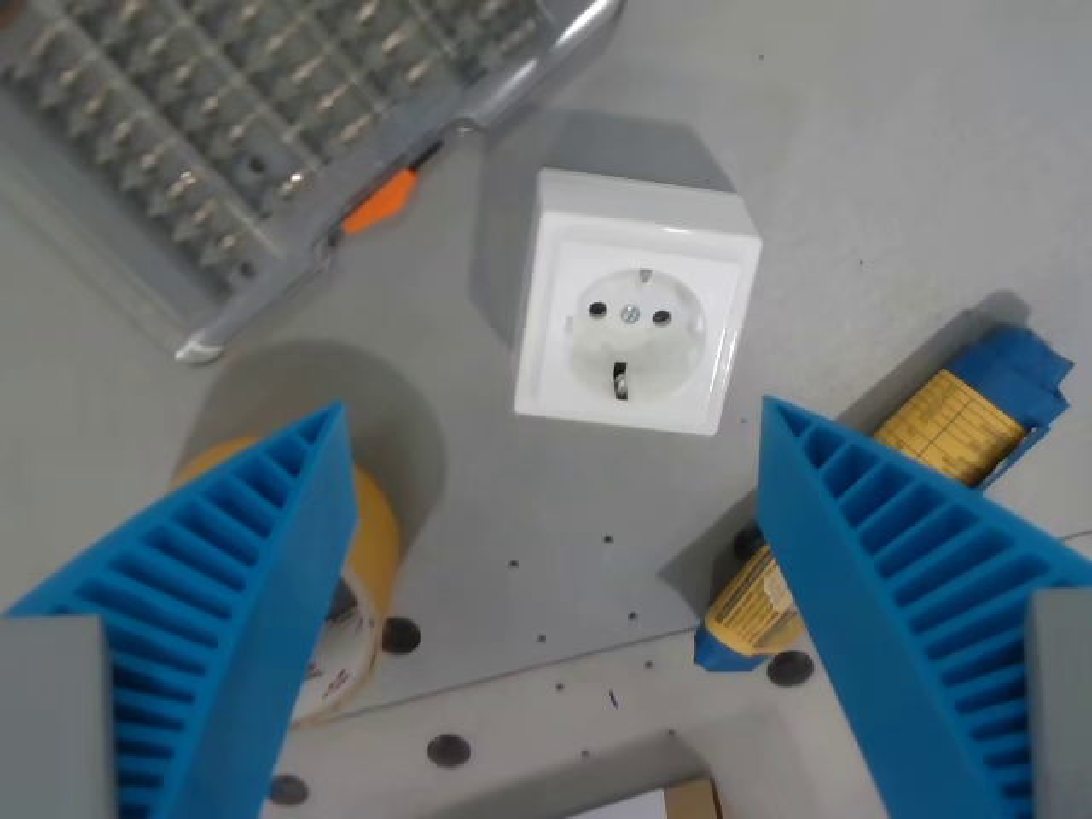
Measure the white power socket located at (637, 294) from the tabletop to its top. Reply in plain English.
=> The white power socket located at (637, 294) stands 5.0 centimetres high.
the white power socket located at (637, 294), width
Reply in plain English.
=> Edge to edge, the white power socket located at (637, 294) spans 6.2 centimetres.
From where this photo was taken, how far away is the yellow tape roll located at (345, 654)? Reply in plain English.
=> Relative to the camera, the yellow tape roll located at (345, 654) sits at a depth of 35.9 centimetres.
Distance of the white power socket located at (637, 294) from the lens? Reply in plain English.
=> In camera coordinates, the white power socket located at (637, 294) has a depth of 29.8 centimetres.
